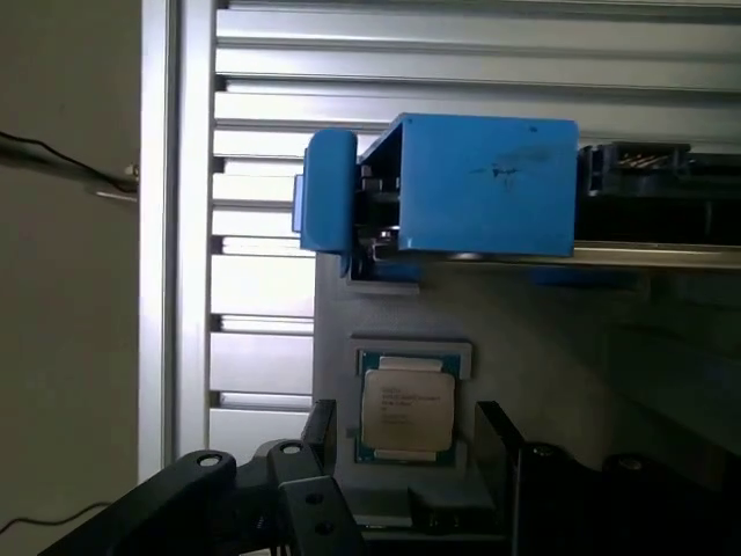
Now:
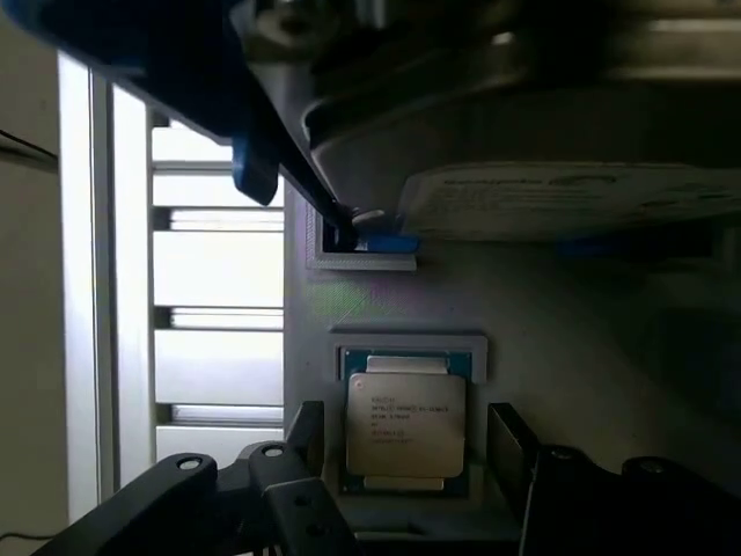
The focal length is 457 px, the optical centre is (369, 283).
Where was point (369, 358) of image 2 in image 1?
[381, 358]
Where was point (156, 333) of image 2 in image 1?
[212, 335]
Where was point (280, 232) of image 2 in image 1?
[312, 258]
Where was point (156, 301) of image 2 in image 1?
[213, 310]
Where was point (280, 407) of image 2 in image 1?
[309, 395]
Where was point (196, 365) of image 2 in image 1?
[242, 361]
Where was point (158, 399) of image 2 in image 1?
[211, 387]
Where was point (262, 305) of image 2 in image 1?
[296, 314]
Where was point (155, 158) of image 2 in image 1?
[215, 196]
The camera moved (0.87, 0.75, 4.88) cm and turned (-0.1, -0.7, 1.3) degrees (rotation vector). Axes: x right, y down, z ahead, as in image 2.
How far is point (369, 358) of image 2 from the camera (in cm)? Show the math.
Same point in image 1: (381, 358)
Lens distortion: small
Without the rotation = (381, 358) rotated by (0.1, 0.7, -1.3) degrees = (388, 357)
Parallax in x = 388 - 369 = 19 px
Pixels from centre = 388 - 369 = 19 px
Depth = (focal length * move right - pixels from centre * move ahead) / parallax = (457 * 0.87 - 19 * 4.88) / 19 = (397.59 - 92.72) / 19 = 304.87 / 19 = 16.0 cm
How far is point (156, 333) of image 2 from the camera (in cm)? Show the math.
Same point in image 1: (212, 335)
Lens distortion: small
Without the rotation = (212, 335) rotated by (0.1, 0.7, -1.3) degrees = (219, 337)
Parallax in x = 219 - 156 = 63 px
Pixels from centre = 219 - 369 = -150 px
Depth = (focal length * move right - pixels from centre * move ahead) / parallax = (457 * 0.87 - (-150) * 4.88) / 63 = (397.59 - (-732)) / 63 = 1129.59 / 63 = 17.9 cm
